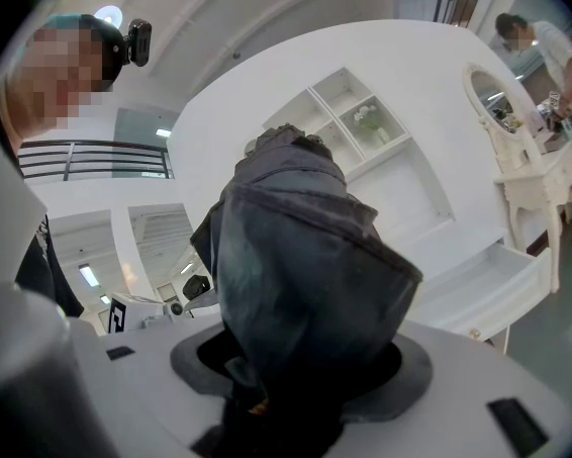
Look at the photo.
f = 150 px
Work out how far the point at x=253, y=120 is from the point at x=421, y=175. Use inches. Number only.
56.5
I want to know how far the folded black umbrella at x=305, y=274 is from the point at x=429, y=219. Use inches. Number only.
45.4
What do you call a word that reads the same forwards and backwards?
A palindrome
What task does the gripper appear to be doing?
It seems to be handling a dark bundle of folded fabric close to the camera.
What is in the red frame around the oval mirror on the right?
The frame around that mirror is not red but white or cream, and it holds a mirror.
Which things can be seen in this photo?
There is a dark folded fabric object, a white shelf unit with an open drawer, a white vanity table with a mirror, a railing, and people.
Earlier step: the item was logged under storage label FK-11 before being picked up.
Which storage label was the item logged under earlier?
The item was logged under storage label FK-11.
